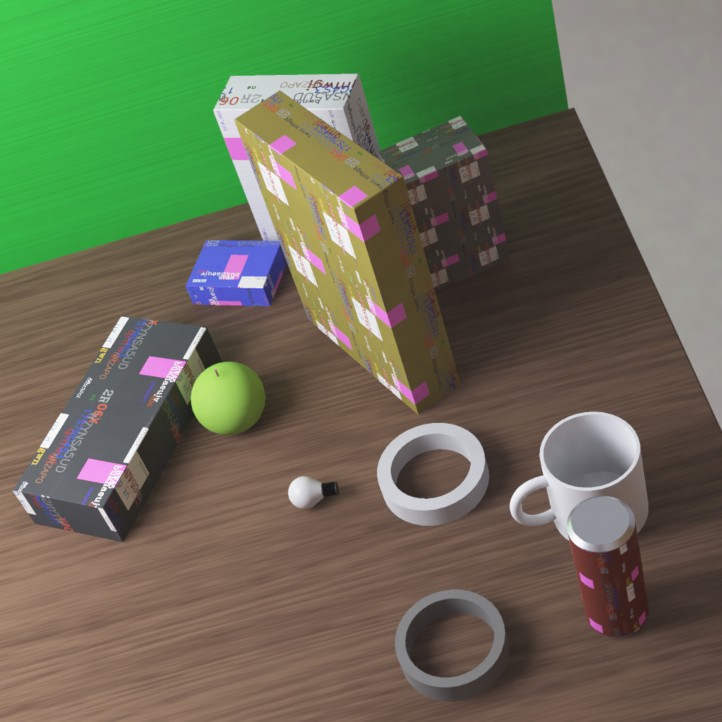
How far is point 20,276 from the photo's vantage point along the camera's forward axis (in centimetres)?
168.3

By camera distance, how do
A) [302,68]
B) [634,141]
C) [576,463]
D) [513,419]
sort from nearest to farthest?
[576,463], [513,419], [302,68], [634,141]

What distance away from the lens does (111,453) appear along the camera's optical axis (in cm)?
137.8

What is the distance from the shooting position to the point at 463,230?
1.463 meters

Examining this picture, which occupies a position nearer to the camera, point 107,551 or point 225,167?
point 107,551

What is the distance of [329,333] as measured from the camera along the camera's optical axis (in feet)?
4.872

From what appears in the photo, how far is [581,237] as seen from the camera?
1.509m

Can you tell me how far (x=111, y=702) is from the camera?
1256mm

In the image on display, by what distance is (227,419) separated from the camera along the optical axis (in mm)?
1393

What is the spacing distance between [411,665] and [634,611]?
0.189 m

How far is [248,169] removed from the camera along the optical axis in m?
1.521

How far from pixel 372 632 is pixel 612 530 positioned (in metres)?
0.259

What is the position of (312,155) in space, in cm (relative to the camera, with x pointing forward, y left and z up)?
(126.1, 4.3, 18.2)

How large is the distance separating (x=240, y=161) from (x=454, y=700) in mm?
633

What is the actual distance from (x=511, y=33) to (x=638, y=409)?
0.565 m

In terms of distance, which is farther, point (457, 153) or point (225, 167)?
point (225, 167)

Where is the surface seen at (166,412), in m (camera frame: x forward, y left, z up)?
(1.416, 0.194, -0.051)

